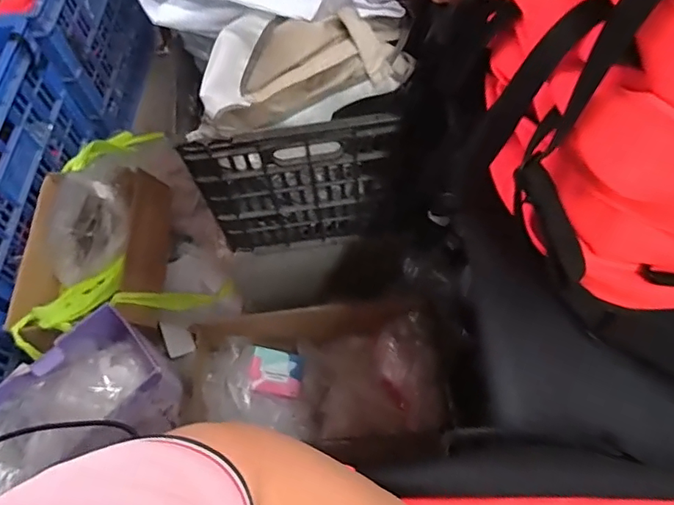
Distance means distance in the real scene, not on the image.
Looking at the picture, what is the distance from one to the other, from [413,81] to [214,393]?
0.684 metres

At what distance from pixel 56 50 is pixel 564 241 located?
1320mm

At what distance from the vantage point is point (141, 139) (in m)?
1.382

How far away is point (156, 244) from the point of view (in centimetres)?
114.0

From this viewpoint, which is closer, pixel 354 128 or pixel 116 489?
pixel 116 489

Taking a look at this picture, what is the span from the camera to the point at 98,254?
113.5 centimetres

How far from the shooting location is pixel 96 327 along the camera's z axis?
0.909 meters

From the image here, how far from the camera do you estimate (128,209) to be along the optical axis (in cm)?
111.3

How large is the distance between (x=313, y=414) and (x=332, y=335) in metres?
0.166

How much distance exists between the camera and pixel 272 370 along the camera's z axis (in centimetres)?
99.0

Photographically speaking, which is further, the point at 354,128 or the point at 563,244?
the point at 354,128

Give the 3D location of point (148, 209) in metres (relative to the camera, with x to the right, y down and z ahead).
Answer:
(-0.447, -0.102, 1.152)

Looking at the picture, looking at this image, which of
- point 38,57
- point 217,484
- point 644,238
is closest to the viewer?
point 217,484

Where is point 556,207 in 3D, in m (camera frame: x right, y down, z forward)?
(0.164, -0.034, 0.361)

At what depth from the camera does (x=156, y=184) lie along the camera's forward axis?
118.8cm

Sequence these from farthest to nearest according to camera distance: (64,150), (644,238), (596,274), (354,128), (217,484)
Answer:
(64,150) → (354,128) → (596,274) → (644,238) → (217,484)

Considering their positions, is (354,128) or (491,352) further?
(354,128)

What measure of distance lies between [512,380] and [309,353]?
657 mm

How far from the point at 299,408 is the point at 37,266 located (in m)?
0.637

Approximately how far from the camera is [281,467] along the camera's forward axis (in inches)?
11.85

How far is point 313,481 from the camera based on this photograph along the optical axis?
301mm

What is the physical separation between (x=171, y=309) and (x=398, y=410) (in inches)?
22.63

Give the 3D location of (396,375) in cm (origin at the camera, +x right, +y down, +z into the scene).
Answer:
(10.4, 21.7, 85.6)
